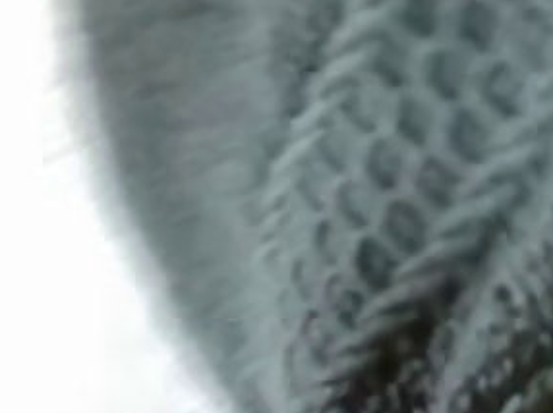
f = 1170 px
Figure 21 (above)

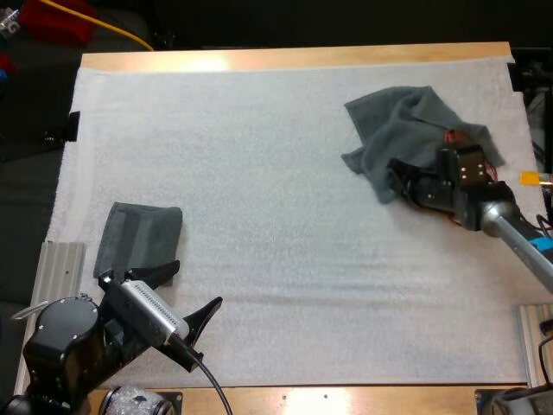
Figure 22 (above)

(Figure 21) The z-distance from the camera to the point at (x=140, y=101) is twenty-three centimetres.
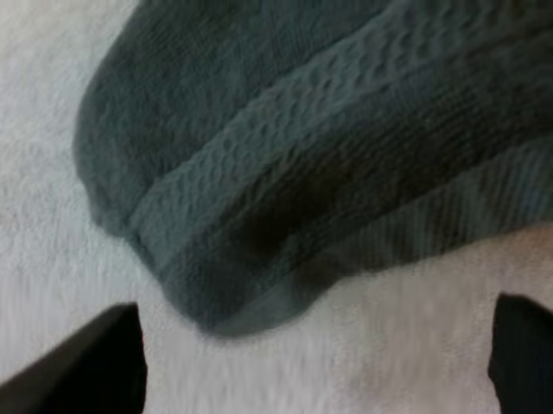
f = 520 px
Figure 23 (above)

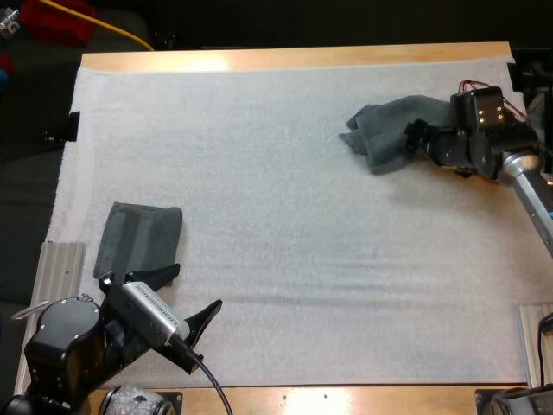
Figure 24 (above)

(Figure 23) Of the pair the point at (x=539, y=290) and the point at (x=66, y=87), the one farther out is the point at (x=66, y=87).
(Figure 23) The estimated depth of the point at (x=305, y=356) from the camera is twenty-five centimetres.
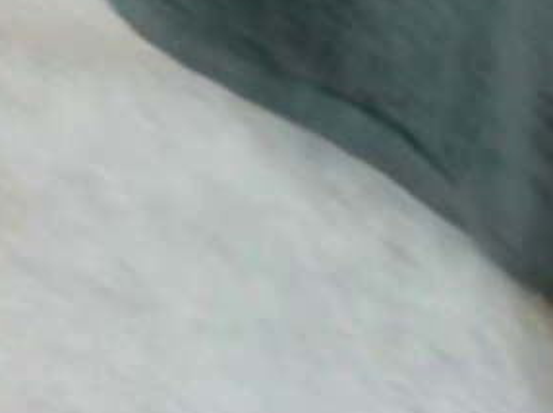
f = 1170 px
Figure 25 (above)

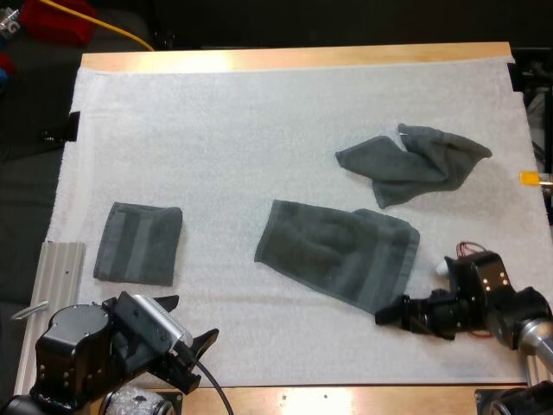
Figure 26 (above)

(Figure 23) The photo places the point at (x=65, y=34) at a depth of thirty-one centimetres.
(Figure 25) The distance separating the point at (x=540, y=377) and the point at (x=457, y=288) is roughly two centimetres.
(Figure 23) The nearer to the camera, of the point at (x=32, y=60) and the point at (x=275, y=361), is the point at (x=275, y=361).
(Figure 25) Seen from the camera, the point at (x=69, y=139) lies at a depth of twenty-four centimetres.
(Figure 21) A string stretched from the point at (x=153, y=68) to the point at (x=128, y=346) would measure six centimetres.
